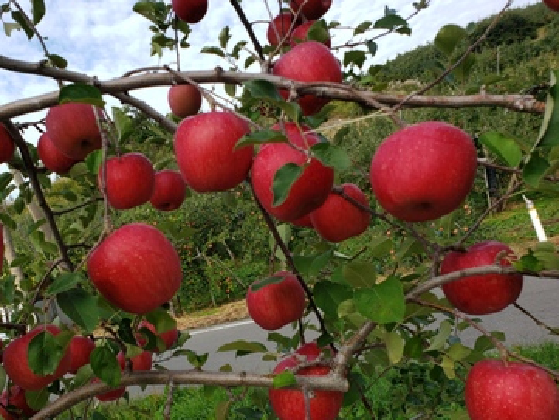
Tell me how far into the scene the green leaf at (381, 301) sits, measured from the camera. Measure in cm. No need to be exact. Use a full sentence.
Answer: From the lens, the green leaf at (381, 301) is about 53 cm away.
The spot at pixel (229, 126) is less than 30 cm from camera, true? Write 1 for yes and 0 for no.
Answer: 0
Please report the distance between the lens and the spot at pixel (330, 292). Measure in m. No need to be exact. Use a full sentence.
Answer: The camera sees the spot at pixel (330, 292) at a depth of 0.67 m.
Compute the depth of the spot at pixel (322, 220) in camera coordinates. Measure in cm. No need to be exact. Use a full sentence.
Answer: The z-distance from the camera to the spot at pixel (322, 220) is 68 cm.
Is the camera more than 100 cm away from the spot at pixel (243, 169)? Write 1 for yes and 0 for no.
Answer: 0
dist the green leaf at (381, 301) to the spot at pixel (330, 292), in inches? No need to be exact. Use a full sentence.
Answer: The distance separating the green leaf at (381, 301) and the spot at pixel (330, 292) is roughly 6 in.
